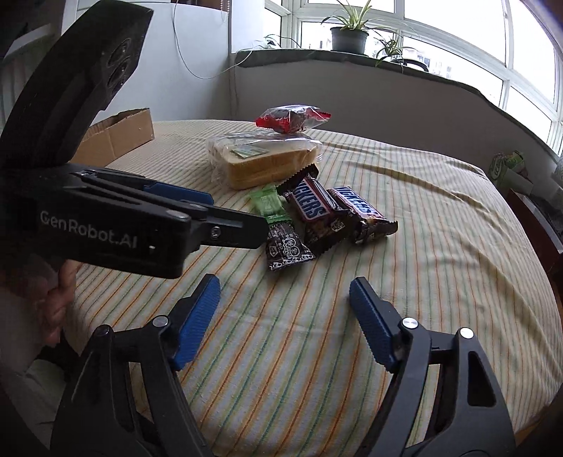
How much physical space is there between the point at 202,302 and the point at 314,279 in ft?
0.226

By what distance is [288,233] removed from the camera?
0.481 feet

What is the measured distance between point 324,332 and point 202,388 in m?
0.070

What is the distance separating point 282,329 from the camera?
0.104 meters

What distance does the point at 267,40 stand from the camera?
866 mm

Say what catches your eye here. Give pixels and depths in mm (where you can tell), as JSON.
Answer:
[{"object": "cardboard box", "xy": [120, 135], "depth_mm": 272}, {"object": "red-and-clear pastry packet", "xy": [292, 118]}, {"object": "green wrapped sweet", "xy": [269, 204], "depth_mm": 178}, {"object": "black wrapped sweet", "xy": [287, 248], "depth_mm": 137}]

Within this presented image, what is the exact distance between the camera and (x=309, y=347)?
0.316 feet

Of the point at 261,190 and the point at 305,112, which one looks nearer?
the point at 261,190

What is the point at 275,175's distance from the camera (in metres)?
0.215

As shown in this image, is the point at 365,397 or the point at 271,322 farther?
the point at 271,322

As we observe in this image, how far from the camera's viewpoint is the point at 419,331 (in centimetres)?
6.4

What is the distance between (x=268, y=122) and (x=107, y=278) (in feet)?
0.715

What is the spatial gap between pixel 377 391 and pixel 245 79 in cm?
93.9

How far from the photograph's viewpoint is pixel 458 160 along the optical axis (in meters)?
0.295

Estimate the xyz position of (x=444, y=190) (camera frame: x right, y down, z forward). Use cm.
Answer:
(20.6, -4.0, 21.9)

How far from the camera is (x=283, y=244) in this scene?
0.457 feet

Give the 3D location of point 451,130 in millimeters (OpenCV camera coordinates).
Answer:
(599, -325, 545)

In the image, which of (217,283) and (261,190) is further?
(261,190)
